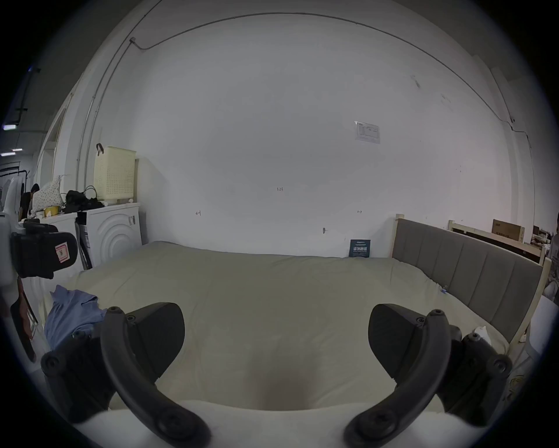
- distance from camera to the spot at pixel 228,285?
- Along the camera's viewing axis, the spot at pixel 228,285 is 697 mm out.
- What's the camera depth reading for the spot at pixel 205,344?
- The z-distance from the camera to the spot at pixel 205,344 is 357 mm.
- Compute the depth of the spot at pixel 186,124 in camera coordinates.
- The camera's distance to the spot at pixel 186,124 comes out to 1096 mm.
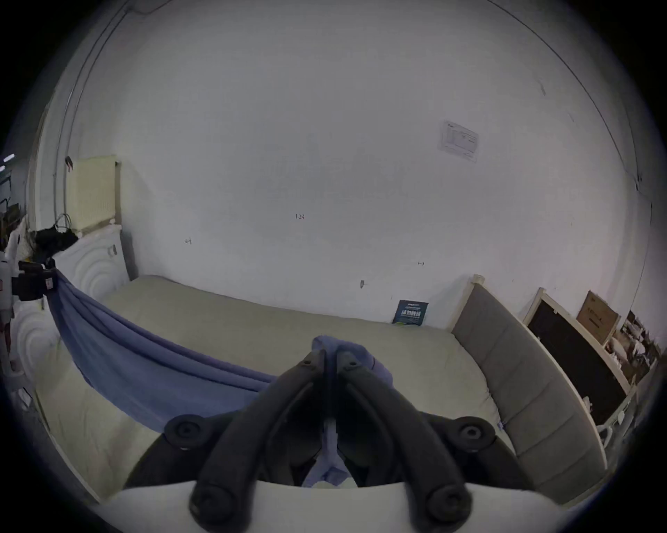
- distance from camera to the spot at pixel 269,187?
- Along the camera's viewing axis, the spot at pixel 269,187 is 797 mm out.
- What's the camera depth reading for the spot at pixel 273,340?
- The z-distance from the camera to the spot at pixel 273,340 is 748 mm.
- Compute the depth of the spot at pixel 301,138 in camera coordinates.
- The camera's distance to the spot at pixel 301,138 comes out to 715 mm.
